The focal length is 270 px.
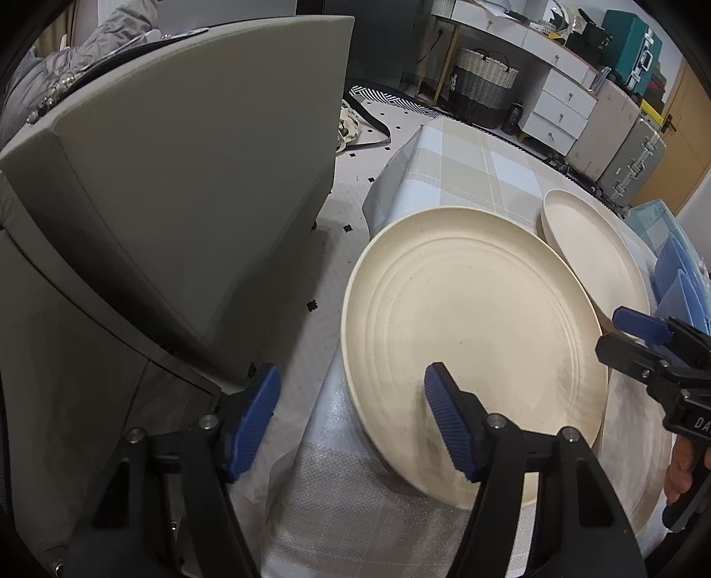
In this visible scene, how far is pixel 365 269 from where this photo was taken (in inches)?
5.82

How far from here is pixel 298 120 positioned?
263 millimetres

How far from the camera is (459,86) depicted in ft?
3.762

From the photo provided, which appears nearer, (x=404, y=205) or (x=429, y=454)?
(x=429, y=454)

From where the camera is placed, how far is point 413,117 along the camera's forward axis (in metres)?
1.115

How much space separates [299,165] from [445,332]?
28.2 cm

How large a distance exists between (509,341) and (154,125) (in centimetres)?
24.7

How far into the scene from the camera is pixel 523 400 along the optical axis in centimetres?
14.1

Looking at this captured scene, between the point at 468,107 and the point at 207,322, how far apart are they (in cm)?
166.5

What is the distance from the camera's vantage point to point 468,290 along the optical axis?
17.9 centimetres

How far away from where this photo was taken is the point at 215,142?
5.75 inches

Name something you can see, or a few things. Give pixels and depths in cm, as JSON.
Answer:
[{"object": "table", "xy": [466, 169], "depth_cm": 26.4}]

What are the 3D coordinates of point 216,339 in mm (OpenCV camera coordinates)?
(-139, 46, 250)

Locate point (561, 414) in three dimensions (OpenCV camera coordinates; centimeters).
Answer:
(14.6, 8.4, 13.5)

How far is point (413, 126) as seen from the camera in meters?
1.054

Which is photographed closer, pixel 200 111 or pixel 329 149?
pixel 200 111

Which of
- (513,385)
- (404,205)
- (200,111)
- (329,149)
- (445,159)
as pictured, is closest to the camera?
(200,111)

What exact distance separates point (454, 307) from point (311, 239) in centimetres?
51.7
